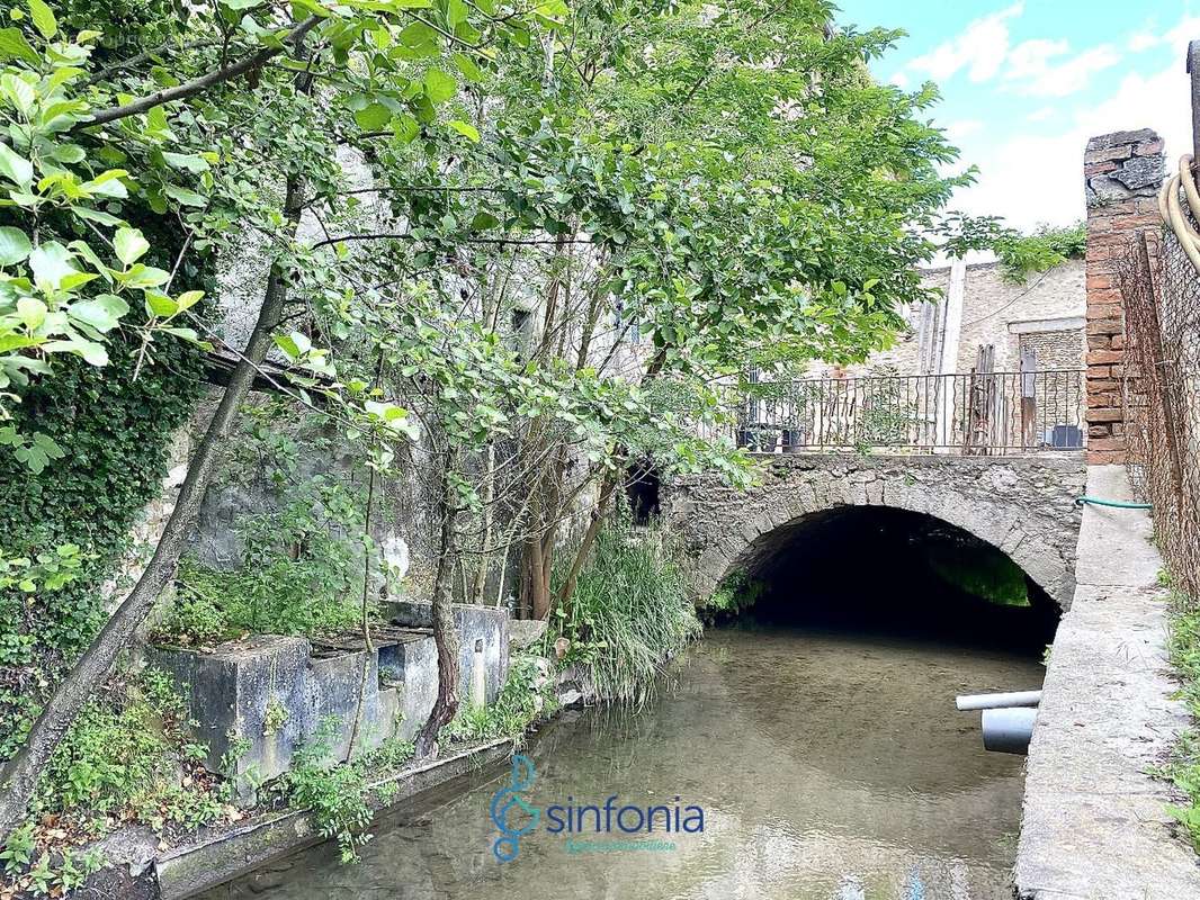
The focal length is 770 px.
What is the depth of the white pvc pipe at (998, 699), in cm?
224.0
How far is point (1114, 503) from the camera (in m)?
3.379
